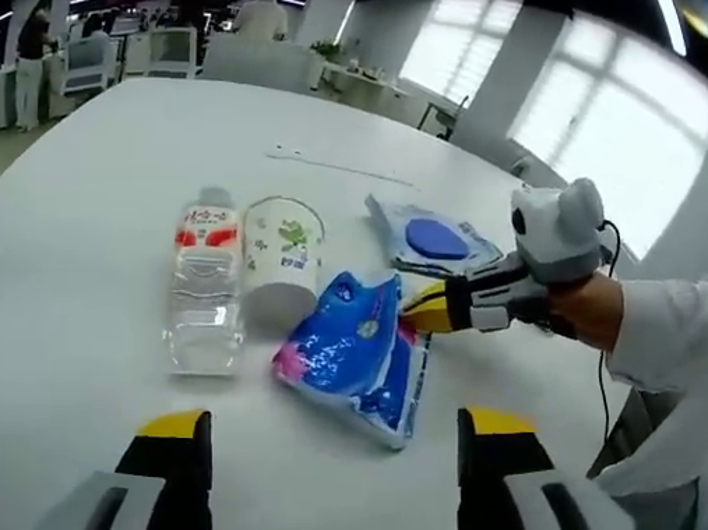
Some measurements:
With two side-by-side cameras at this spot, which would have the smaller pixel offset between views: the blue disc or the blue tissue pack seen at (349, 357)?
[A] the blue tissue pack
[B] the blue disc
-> B
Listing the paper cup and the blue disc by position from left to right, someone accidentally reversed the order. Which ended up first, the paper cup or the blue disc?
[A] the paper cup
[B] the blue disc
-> B
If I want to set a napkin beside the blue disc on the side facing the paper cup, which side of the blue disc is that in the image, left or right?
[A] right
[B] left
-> B
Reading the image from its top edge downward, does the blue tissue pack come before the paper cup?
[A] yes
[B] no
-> B
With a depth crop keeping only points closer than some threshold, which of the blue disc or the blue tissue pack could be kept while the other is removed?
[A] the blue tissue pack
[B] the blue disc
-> A
